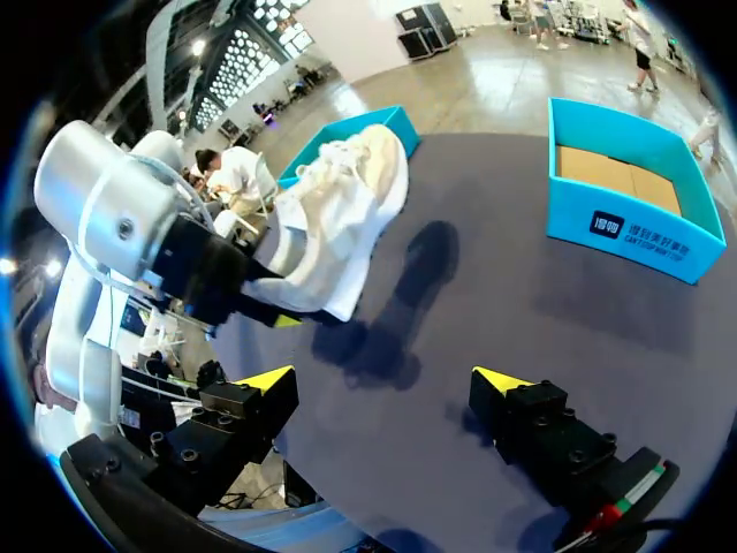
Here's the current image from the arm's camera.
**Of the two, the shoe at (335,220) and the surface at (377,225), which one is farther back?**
The surface at (377,225)

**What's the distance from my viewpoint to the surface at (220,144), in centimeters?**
516.0cm

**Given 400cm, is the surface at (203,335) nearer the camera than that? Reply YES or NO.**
YES

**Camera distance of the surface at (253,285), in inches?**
8.8in

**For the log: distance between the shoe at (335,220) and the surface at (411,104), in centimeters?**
327.0cm

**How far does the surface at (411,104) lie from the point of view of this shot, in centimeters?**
254.5cm

